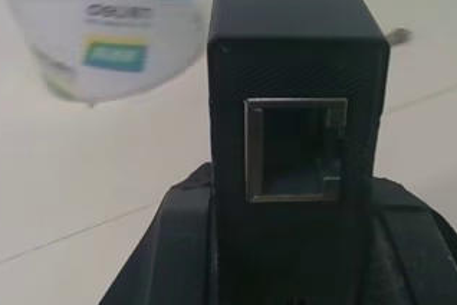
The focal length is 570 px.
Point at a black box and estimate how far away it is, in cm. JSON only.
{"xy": [296, 42], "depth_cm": 6.5}
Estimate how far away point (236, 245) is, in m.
0.075
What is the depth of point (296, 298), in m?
0.078
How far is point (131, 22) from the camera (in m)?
0.274
